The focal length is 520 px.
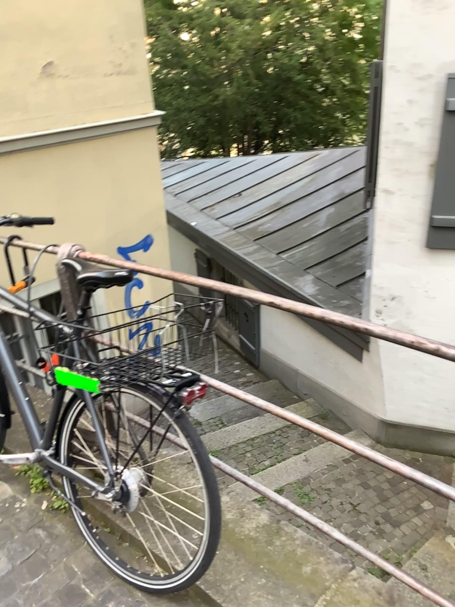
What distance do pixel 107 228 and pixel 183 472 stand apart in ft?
10.1

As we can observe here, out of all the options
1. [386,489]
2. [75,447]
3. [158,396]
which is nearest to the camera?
[158,396]

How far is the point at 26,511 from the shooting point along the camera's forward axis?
2.06m

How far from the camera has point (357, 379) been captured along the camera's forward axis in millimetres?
4927

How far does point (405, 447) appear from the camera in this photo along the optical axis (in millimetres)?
4690

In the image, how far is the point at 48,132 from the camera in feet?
13.2

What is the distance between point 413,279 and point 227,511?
8.99 ft

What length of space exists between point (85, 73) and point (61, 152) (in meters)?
0.65

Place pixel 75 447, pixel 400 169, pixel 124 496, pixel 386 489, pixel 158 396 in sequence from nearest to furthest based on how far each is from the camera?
pixel 158 396
pixel 124 496
pixel 75 447
pixel 400 169
pixel 386 489

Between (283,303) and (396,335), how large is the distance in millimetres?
291

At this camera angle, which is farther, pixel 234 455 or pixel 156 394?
pixel 234 455

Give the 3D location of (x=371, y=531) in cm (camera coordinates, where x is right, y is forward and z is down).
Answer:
(106, 383, 168)

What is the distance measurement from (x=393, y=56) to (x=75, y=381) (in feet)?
10.3

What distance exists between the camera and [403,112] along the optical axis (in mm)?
3570

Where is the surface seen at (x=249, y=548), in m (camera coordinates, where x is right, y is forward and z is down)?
(0.07, 1.73, 0.82)

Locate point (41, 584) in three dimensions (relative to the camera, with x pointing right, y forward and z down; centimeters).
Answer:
(-62, 173, 94)

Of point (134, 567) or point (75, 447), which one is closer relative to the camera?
point (134, 567)

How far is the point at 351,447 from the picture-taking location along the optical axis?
4.07 feet

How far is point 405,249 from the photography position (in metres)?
3.95

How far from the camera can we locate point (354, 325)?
3.61 feet

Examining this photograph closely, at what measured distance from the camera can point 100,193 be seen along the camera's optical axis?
15.0ft

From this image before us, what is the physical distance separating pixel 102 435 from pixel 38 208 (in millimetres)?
2781
